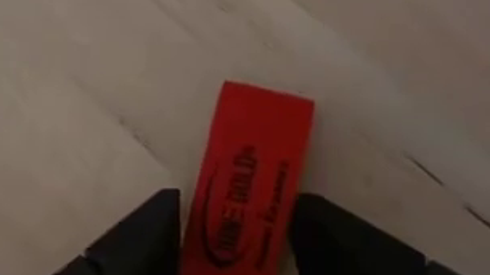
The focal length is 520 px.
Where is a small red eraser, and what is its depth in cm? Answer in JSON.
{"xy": [243, 205], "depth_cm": 10.0}
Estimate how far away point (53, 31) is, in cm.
11.7
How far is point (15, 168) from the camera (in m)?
0.12
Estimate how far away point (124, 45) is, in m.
0.12
